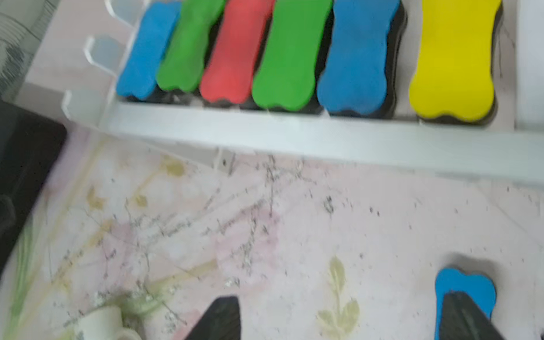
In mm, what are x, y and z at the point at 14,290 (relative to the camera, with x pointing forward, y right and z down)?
(531, -285, 119)

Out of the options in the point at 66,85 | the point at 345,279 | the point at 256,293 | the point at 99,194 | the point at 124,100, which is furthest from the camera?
the point at 66,85

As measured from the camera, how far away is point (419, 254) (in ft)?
0.99

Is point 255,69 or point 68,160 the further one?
point 68,160

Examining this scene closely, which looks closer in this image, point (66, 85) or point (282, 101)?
point (282, 101)

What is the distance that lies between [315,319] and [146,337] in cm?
17.3

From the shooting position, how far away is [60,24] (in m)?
0.64

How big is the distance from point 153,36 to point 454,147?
21.4cm

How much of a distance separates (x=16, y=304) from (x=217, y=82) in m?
0.42

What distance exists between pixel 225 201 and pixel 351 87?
0.788 feet

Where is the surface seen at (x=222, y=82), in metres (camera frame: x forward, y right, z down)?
(0.234, -0.028, -0.049)

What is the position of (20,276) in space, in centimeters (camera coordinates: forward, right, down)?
(53.3, -28.2, 10.6)

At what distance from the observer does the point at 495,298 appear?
0.26 m

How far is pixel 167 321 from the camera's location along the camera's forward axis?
1.349 feet

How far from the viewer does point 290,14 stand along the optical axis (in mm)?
220

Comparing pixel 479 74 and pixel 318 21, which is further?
pixel 318 21

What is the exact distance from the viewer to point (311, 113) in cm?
21.0

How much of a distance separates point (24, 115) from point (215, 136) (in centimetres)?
37.3

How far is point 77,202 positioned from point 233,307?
0.47 m

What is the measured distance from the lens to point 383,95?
181 mm

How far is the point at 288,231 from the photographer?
1.194 feet

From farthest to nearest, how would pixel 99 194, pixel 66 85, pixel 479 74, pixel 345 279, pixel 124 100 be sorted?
pixel 66 85 > pixel 99 194 > pixel 345 279 > pixel 124 100 > pixel 479 74

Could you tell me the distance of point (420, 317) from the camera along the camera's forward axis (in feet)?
0.96
